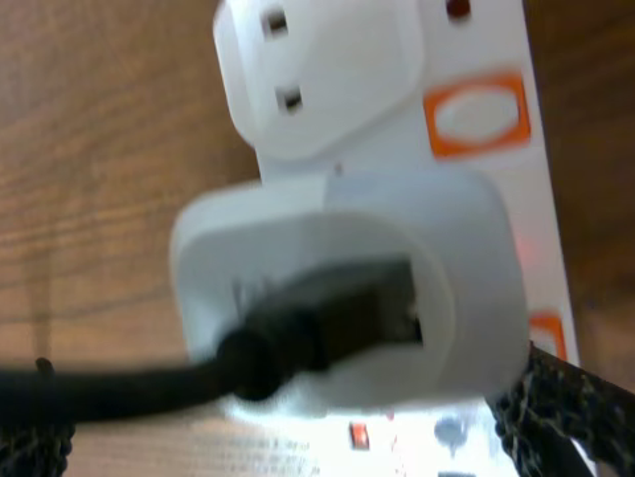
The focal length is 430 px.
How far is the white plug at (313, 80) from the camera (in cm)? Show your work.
Actual size ≈ 4.8 cm
Edge pixels: (224, 80), (420, 80)
Apparent size = 420 - 224 = 196 px
Distance = focal length · actual size / apparent size = 430 · 4.8 / 196 = 10.5 cm
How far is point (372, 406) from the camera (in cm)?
7.6
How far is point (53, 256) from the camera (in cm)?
18.7
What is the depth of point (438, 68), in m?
0.094
